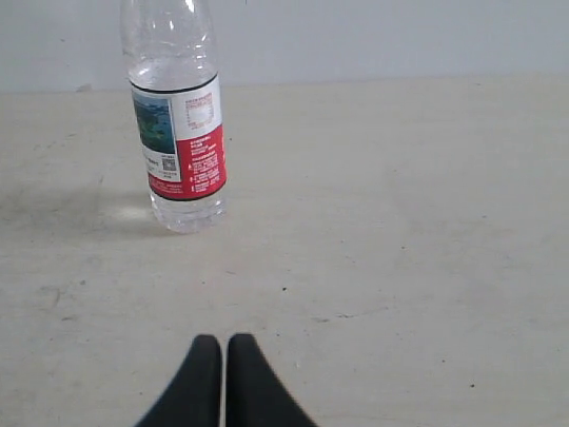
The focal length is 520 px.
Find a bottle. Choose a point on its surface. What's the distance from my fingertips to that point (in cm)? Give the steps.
Where the fingertips would meet: pixel (228, 369), depth ~ 12.0 cm
Bottle: pixel (167, 34), depth ~ 33.7 cm
Ahead = object depth - fingertip depth = 33.7 - 12.0 = 21.7 cm
Right of the fingertips ~ -4.0 cm
Down from the fingertips ~ -15.9 cm
Total distance = sqrt(ahead**2 + right**2 + down**2) = sqrt(21.7**2 + (-4.0)**2 + (-15.9)**2) = 27.2 cm
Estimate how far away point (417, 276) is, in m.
0.366
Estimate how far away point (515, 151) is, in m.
0.490
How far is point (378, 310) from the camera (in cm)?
34.4
